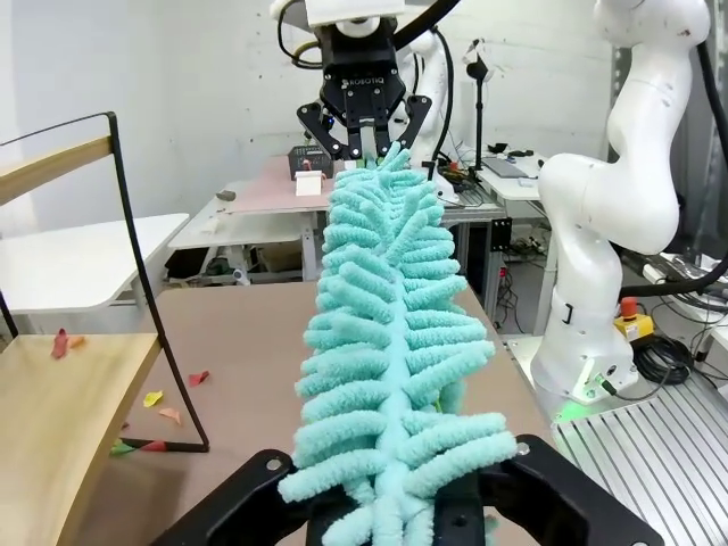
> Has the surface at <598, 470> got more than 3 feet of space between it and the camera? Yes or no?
No.
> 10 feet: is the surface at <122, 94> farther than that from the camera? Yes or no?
No.
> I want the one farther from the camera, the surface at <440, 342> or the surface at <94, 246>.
The surface at <94, 246>.
